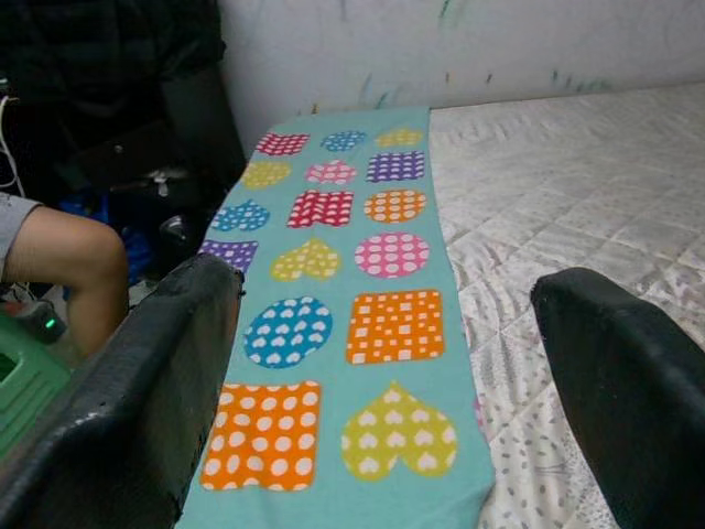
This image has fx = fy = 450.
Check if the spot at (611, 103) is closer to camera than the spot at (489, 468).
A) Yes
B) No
B) No
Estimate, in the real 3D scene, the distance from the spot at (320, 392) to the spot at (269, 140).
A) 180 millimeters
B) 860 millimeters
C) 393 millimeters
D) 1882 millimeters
B) 860 millimeters
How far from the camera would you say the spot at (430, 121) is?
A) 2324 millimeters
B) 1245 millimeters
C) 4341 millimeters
B) 1245 millimeters
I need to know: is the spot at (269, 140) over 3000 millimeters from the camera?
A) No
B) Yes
A) No
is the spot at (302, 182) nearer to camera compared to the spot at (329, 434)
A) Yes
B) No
B) No
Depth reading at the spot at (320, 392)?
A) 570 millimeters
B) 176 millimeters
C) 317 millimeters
A) 570 millimeters
